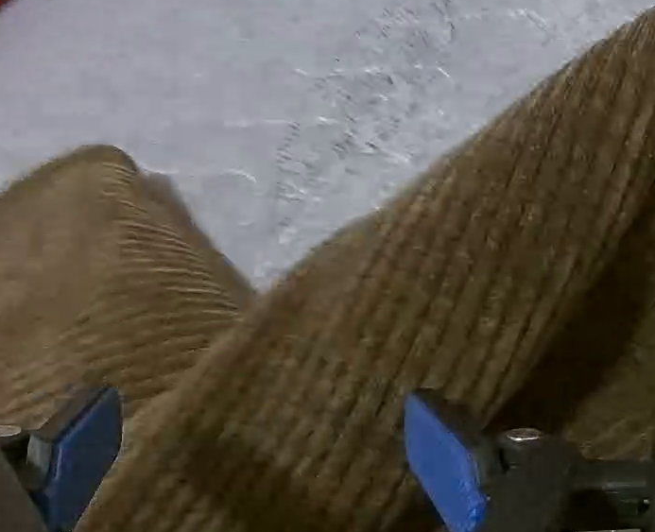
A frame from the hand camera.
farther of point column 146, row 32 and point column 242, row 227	Point column 146, row 32.
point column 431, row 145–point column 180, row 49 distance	9 in.
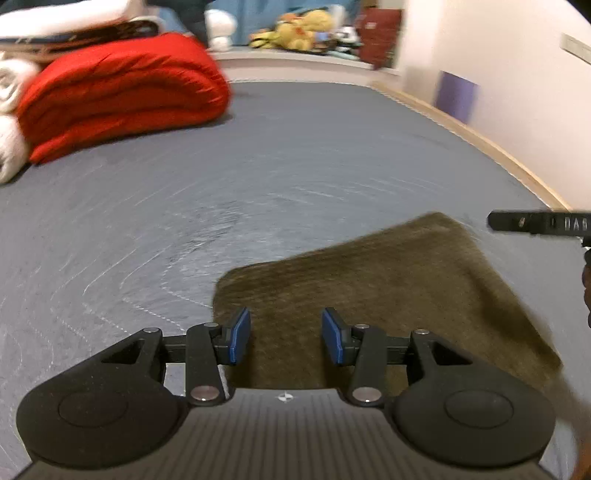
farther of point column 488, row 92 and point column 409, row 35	Point column 409, row 35.
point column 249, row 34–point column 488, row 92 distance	57 in.
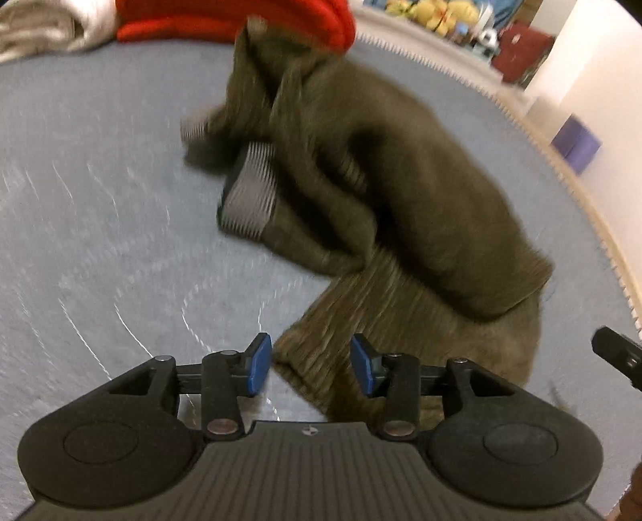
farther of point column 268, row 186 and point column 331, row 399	Point column 268, row 186.
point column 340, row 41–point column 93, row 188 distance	26 in.
